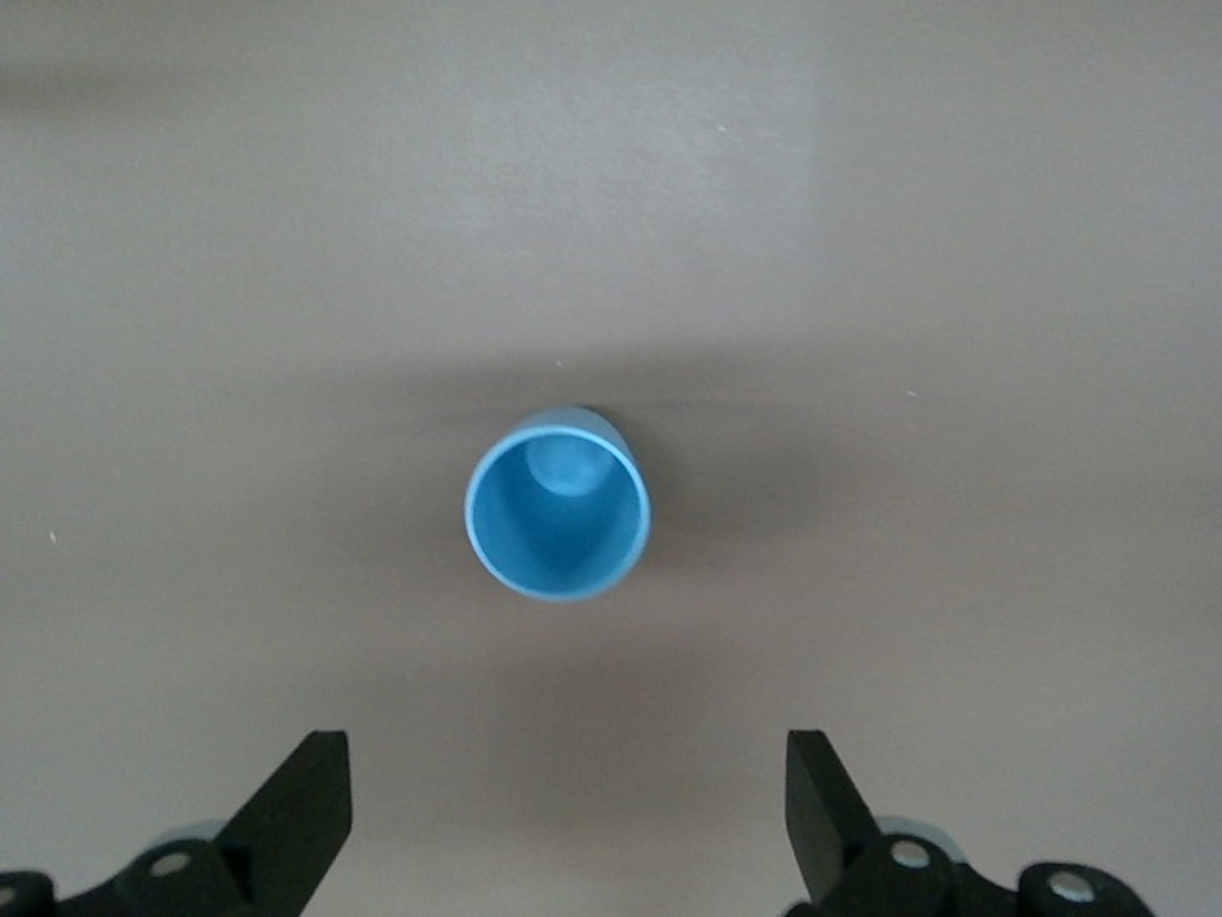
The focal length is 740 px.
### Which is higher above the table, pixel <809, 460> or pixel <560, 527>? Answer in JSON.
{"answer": "pixel <560, 527>"}

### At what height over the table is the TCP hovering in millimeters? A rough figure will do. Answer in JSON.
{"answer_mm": 261}

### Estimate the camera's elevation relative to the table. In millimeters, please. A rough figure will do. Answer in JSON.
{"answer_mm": 401}

